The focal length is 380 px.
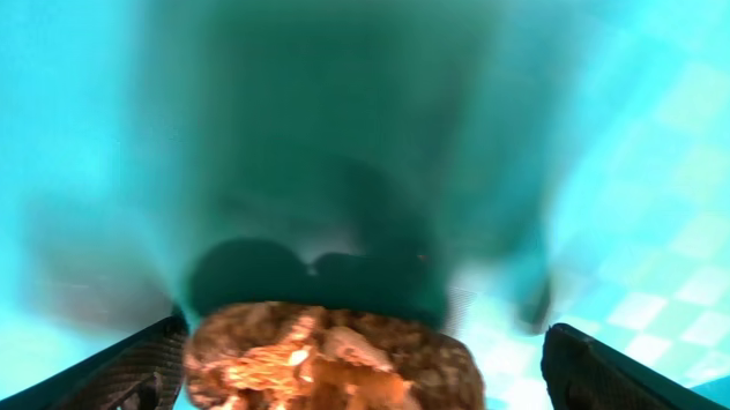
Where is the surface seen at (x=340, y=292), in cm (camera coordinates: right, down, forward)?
(-0.6, 2.2, 9.3)

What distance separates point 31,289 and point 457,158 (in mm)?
105

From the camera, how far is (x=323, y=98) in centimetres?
7.2

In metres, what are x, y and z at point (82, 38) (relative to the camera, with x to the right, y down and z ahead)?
(-0.050, -0.029, 0.066)

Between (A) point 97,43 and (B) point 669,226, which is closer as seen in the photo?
(A) point 97,43

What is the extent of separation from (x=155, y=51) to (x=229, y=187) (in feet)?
0.093

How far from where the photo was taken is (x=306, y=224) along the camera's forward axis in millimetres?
84

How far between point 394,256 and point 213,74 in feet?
0.177

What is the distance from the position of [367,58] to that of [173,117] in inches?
1.53

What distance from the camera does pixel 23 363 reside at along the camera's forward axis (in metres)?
0.101

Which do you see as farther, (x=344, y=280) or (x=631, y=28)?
(x=344, y=280)

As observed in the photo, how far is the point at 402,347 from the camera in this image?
7.9 cm

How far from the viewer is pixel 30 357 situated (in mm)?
100

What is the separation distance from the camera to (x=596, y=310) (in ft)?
0.323

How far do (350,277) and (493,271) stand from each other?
0.115 ft

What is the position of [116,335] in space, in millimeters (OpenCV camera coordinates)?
(-65, 34, 97)

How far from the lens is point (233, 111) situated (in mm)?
72

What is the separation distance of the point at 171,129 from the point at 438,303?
0.073 m

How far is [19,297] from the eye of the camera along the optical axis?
0.091m

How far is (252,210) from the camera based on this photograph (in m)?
0.082
